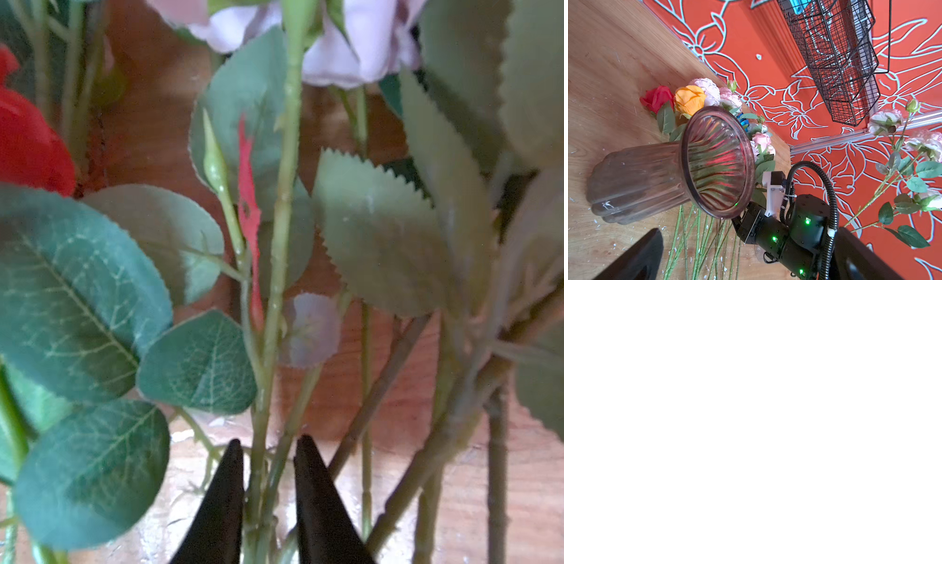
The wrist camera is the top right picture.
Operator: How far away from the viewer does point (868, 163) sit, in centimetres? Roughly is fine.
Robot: about 79 cm
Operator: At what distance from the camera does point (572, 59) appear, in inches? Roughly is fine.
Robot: about 10 in
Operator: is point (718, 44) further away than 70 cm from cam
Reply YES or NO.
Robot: NO
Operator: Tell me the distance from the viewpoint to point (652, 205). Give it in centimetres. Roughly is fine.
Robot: about 19 cm
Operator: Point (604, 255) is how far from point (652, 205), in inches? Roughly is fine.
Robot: about 5 in
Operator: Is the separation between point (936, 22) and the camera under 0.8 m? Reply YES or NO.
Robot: YES
